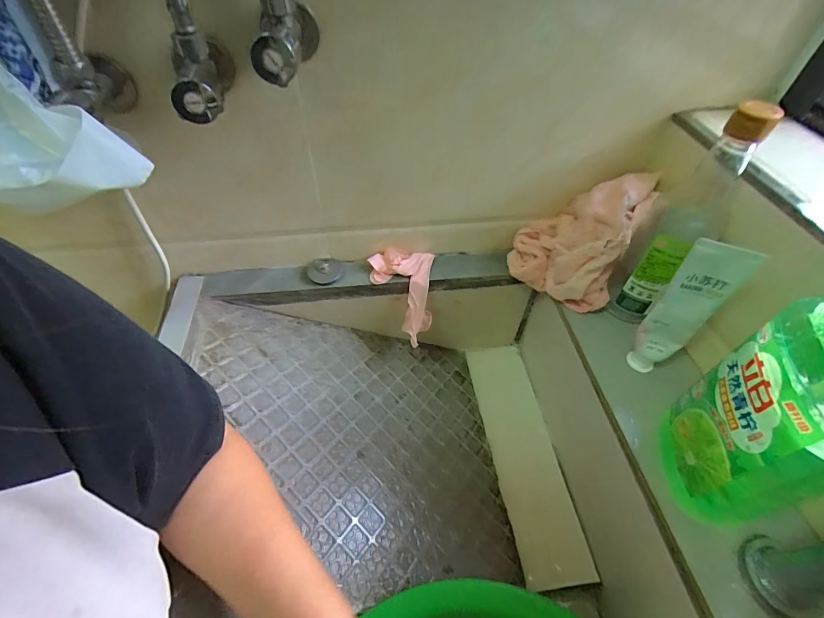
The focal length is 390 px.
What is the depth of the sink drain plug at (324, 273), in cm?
50.6
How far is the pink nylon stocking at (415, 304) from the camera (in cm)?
52.6
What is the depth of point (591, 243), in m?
0.42
